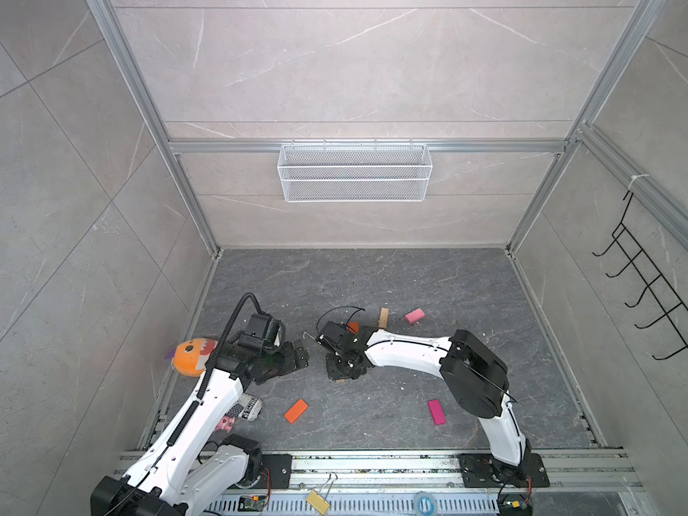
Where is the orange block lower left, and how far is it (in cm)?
(297, 410), 83.9 cm
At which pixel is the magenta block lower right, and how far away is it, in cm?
(439, 418), 83.0 cm
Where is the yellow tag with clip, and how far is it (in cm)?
(313, 496), 71.3 cm
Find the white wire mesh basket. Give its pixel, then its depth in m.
(320, 177), 1.022 m
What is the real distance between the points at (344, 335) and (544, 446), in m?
0.59
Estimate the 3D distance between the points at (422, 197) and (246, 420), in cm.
80.5
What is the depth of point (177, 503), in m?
0.45
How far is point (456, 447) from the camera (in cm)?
79.1
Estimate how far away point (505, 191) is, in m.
1.08
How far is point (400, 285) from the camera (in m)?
1.12
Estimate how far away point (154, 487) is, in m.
0.39
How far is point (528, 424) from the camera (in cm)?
82.6
